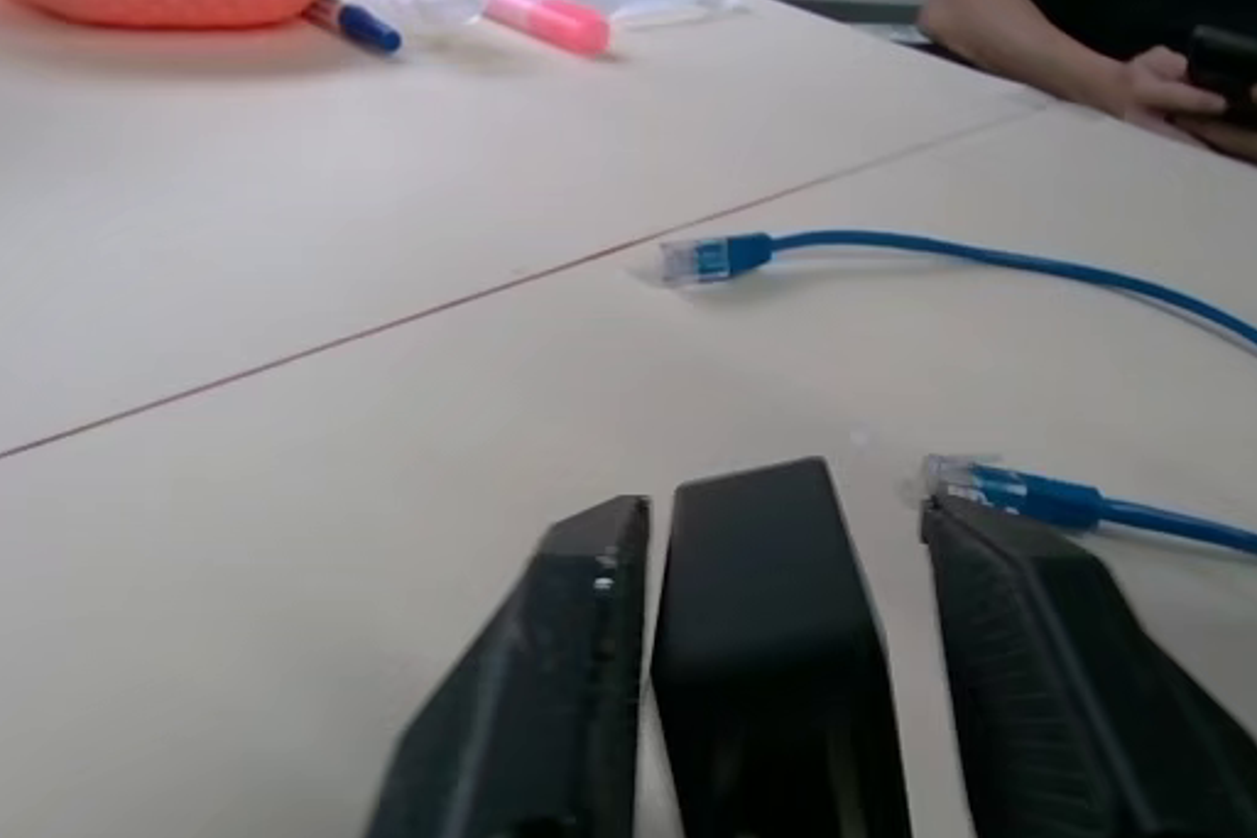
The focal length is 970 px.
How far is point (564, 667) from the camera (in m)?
0.067
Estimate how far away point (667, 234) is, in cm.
32.3
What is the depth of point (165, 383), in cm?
20.3
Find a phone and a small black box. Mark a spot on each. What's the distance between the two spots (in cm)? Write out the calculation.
Phone: at (1233, 52), depth ≈ 81.3 cm
Small black box: at (753, 601), depth ≈ 7.8 cm
Offset in the image plane ≈ 58.0 cm
Depth offset = 81.3 - 7.8 = 73.5 cm
Total distance = sqrt(offset in the image plane^2 + depth offset^2) = sqrt(58.0^2 + 73.5^2) = 93.6 cm
